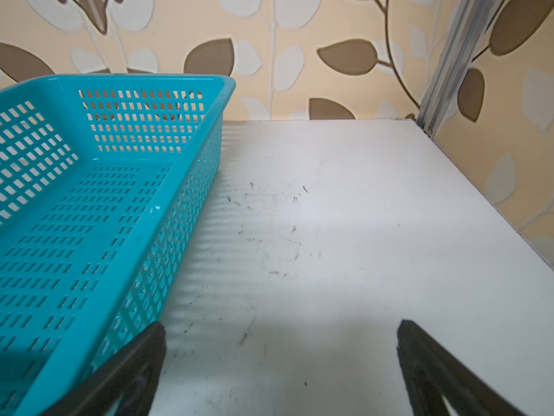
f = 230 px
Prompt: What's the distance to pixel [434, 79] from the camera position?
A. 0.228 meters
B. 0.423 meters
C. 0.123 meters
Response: B.

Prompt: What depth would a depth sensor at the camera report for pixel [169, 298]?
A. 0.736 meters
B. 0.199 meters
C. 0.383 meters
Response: B.

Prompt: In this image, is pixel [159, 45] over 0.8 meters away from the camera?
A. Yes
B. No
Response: B.

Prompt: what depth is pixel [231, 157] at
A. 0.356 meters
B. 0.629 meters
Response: A.

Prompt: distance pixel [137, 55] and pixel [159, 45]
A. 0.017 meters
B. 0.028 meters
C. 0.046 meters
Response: C.

